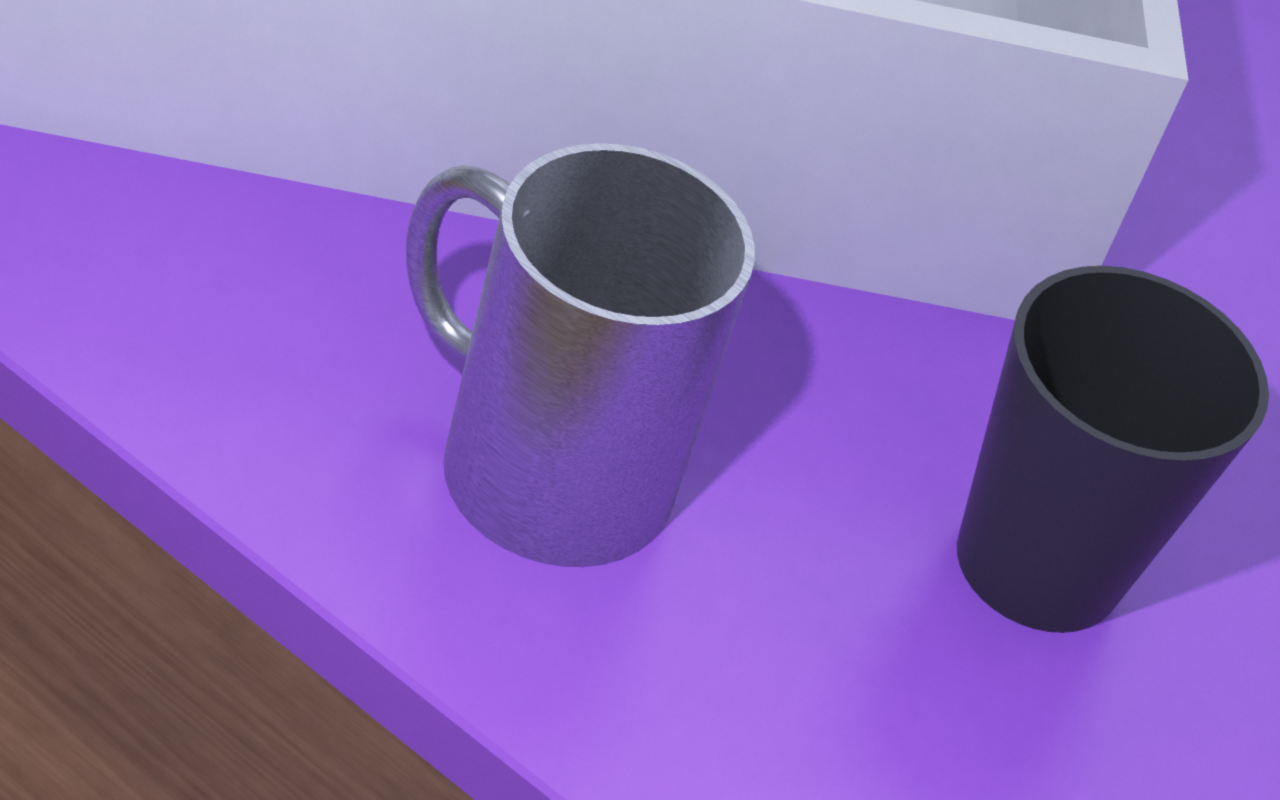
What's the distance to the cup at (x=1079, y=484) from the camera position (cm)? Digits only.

79.2

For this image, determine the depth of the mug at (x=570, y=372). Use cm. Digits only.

76.7

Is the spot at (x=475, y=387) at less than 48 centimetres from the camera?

nope

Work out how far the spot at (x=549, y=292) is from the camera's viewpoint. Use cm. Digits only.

75.1

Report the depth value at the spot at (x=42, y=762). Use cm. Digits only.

164.8

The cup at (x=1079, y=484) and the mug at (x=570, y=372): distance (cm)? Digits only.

15.8

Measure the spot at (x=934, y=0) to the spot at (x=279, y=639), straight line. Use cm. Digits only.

41.4

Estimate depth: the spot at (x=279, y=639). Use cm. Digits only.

81.9

